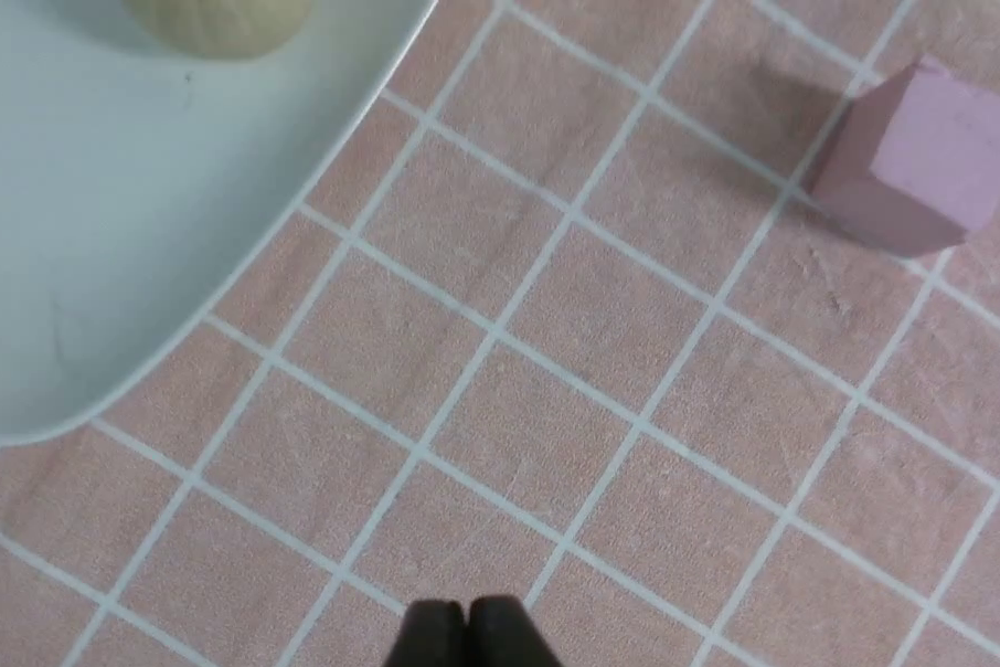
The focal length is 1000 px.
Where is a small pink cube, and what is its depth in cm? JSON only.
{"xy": [917, 154], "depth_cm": 25.5}
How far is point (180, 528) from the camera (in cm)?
27.8
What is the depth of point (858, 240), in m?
0.289
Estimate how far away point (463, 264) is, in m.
0.283
